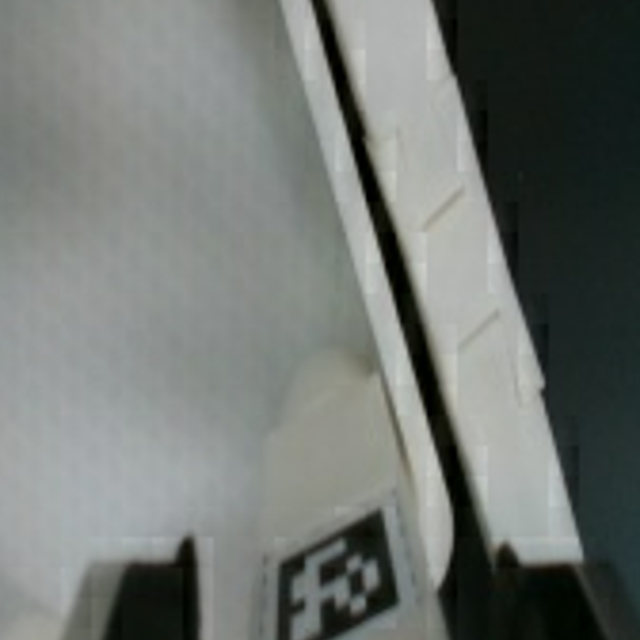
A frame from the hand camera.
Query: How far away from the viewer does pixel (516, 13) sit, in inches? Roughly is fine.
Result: The depth is 7 in.
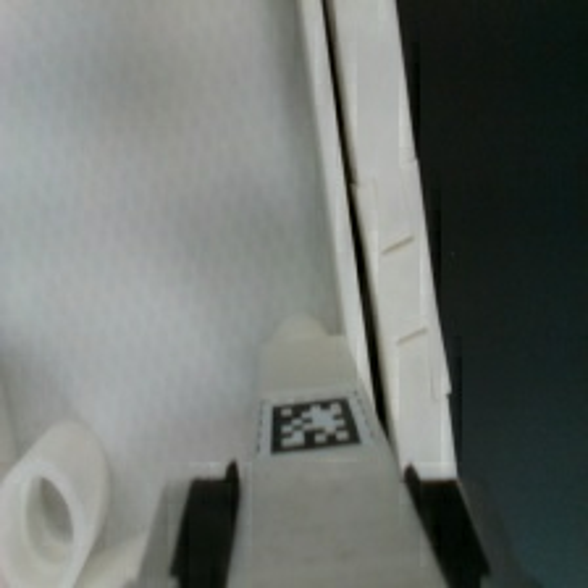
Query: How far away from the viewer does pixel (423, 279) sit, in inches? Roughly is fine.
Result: The depth is 6 in.
